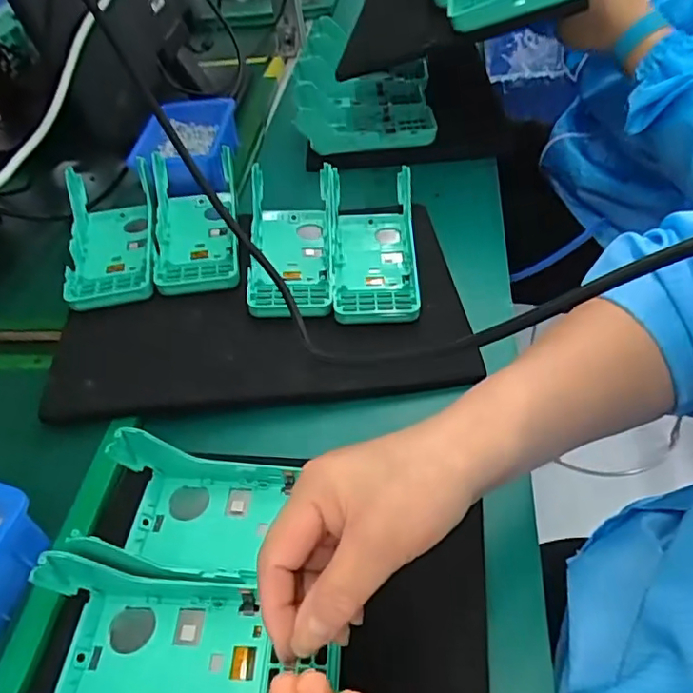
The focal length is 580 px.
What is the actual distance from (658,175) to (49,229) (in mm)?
721

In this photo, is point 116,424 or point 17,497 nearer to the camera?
point 17,497

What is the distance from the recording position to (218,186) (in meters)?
0.605

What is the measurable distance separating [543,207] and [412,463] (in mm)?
919

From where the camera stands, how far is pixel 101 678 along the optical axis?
1.056ft

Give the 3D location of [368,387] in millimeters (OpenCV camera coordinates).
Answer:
(17, 32, 452)

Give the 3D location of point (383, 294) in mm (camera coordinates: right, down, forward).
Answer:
(33, -46, 517)

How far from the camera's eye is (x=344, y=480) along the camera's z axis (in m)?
0.250

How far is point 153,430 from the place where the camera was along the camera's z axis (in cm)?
44.4

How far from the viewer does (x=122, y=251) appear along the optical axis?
22.21 inches

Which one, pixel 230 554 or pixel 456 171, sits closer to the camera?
pixel 230 554

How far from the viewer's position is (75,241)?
56.1cm

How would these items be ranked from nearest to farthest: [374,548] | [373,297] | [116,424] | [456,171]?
1. [374,548]
2. [116,424]
3. [373,297]
4. [456,171]

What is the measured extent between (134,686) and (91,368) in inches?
9.33

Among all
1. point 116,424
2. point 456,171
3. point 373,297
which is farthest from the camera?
point 456,171

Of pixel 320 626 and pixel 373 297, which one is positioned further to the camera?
pixel 373 297

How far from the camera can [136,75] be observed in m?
0.660

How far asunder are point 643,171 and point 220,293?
0.548 meters

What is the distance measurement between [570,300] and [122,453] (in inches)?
12.10

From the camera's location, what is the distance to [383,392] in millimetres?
455

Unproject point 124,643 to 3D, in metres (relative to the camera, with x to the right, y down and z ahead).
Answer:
(-0.128, 0.171, 0.334)

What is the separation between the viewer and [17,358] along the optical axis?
1.642 feet

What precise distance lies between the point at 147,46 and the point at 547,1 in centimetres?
45.9
